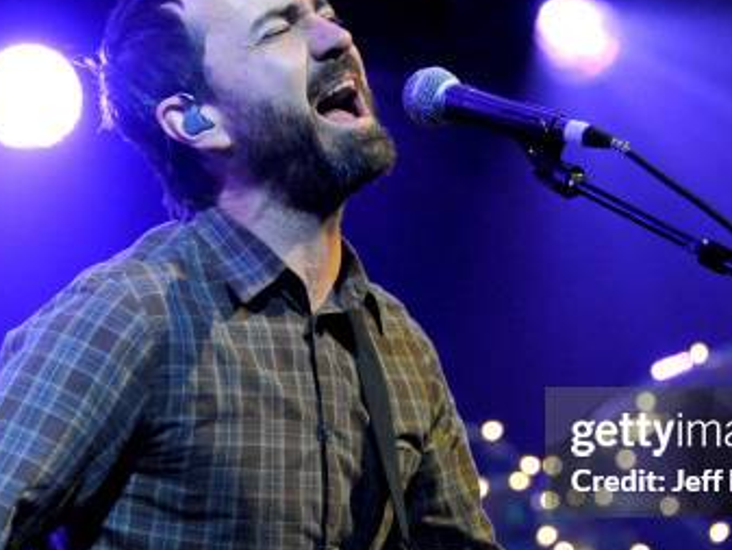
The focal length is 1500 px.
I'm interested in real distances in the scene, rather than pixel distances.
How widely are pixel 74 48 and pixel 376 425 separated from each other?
2.53m

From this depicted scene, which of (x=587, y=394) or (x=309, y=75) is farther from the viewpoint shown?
(x=587, y=394)

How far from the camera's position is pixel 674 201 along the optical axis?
552cm

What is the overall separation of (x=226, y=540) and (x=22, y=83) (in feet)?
8.53

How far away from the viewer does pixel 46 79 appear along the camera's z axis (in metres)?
4.78

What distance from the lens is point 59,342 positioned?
2.49 meters

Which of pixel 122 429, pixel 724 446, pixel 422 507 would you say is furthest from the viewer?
pixel 724 446

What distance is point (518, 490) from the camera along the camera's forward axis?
5.08 m

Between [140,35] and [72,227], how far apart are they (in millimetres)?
1864

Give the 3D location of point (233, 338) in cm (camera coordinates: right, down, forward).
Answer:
(-24, 11, 270)

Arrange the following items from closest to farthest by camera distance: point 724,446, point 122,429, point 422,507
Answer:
point 122,429, point 422,507, point 724,446

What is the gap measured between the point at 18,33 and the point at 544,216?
192cm

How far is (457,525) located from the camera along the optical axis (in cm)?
300

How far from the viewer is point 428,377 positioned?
305cm

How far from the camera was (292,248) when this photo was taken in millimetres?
2912

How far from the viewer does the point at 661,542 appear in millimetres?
5125

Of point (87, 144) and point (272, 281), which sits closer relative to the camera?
point (272, 281)

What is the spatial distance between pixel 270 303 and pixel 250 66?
0.49 meters

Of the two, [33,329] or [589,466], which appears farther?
[589,466]

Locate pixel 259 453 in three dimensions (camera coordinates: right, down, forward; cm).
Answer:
(-19, 31, 262)

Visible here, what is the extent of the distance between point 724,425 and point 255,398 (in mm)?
2685

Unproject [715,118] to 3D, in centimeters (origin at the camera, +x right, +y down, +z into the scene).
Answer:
(131, -59, 558)

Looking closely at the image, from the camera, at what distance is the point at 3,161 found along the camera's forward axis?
484 centimetres
